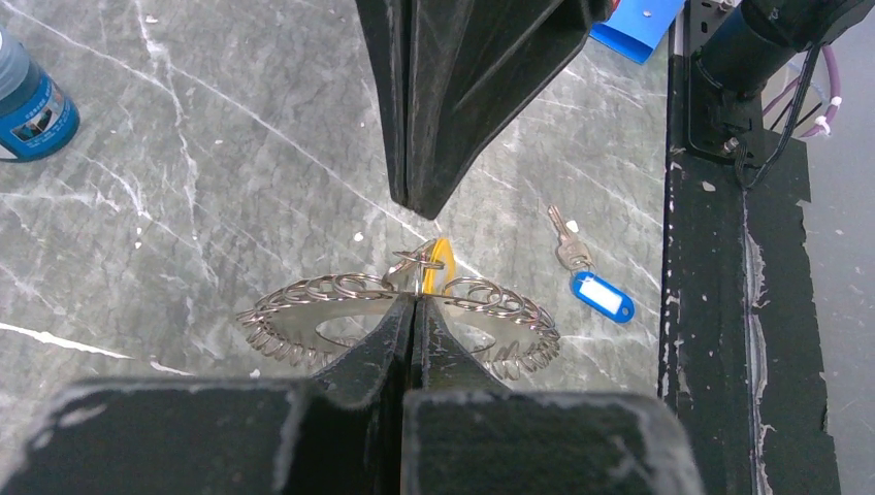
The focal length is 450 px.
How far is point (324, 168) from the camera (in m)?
0.333
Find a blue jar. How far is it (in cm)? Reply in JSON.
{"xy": [37, 110], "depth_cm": 28.8}
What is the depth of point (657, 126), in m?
0.389
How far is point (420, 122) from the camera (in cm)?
12.6
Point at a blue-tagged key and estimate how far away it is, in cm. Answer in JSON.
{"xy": [593, 291], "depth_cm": 31.6}
